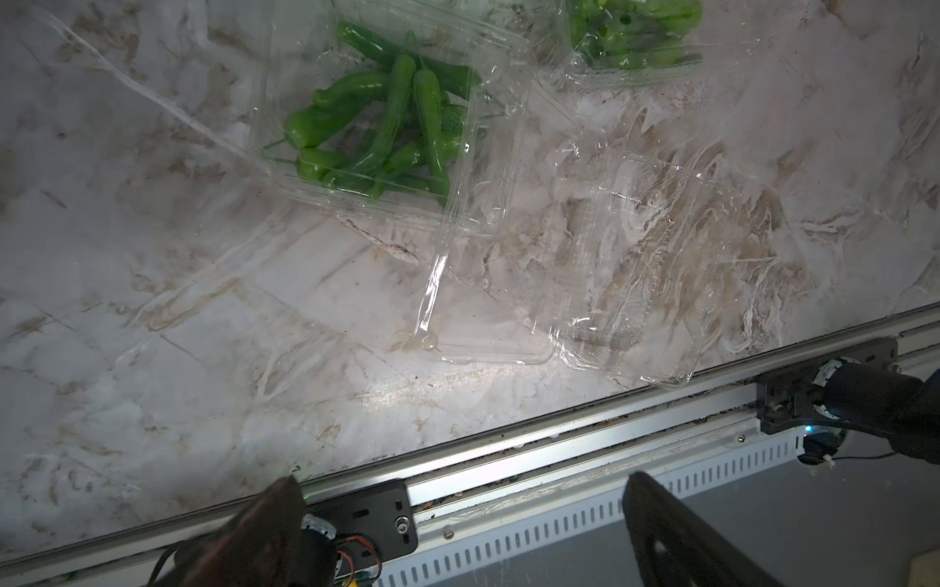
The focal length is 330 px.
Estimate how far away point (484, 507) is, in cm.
33.6
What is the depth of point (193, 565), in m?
0.063
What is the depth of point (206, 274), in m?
0.266
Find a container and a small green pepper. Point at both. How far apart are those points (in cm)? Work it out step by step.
Container: at (305, 56), depth ≈ 25.9 cm
Small green pepper: at (367, 84), depth ≈ 24.0 cm
Gap across the image ≈ 6.4 cm
Depth gap = 25.9 − 24.0 = 1.9 cm
Total distance = √(gap across the image² + depth gap²) = √(6.4² + 1.9²) = 6.7 cm
